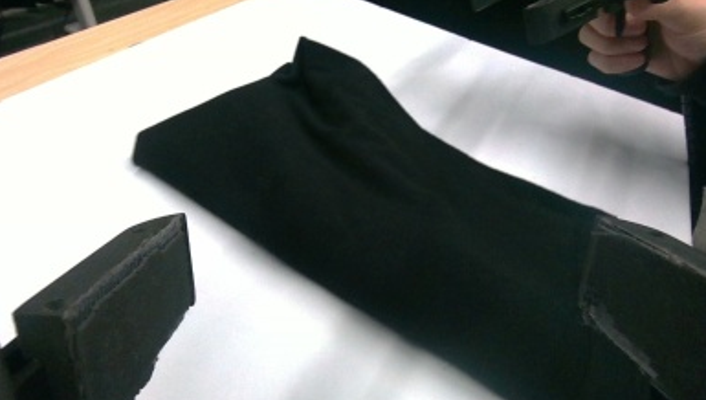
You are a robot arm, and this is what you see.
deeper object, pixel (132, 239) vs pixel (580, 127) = pixel (580, 127)
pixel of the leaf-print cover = not visible
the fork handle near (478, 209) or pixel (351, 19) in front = not in the image
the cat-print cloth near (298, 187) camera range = cat-print cloth not visible
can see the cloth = yep
